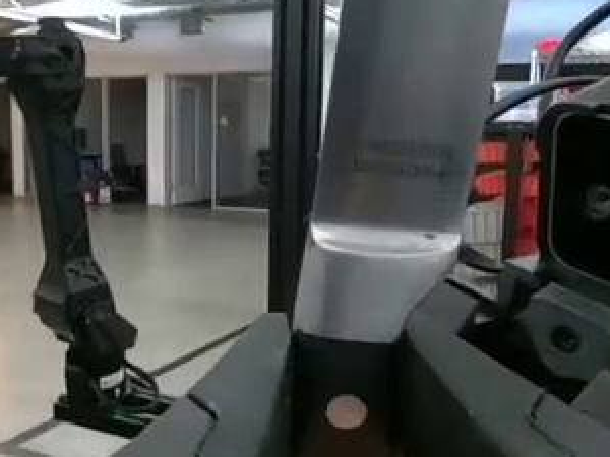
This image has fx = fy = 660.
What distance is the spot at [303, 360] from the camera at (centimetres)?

around 9.7 centimetres

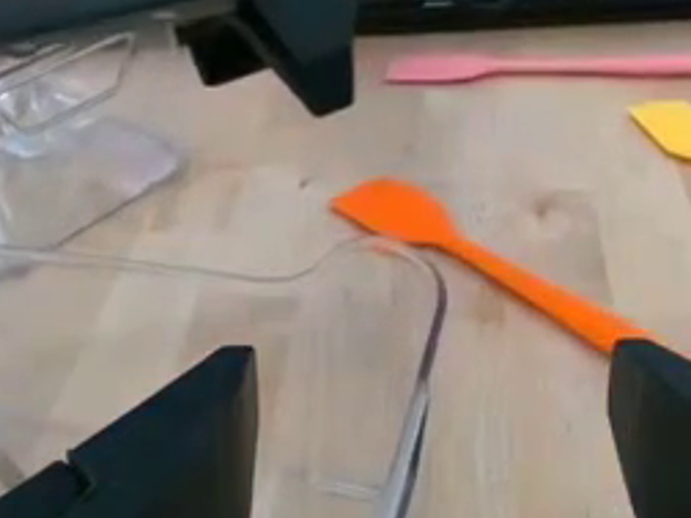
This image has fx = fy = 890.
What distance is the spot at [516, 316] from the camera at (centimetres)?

around 38.3 centimetres

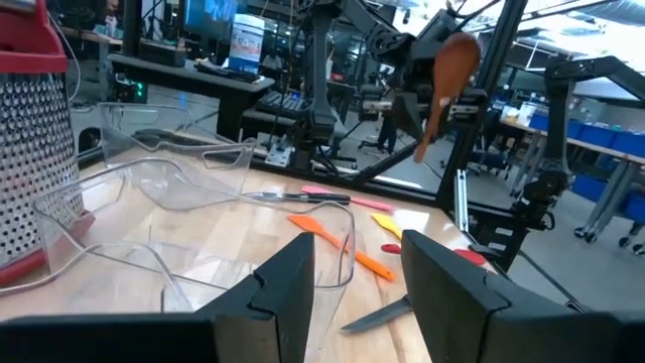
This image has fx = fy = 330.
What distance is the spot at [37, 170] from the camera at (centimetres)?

around 30.3 centimetres

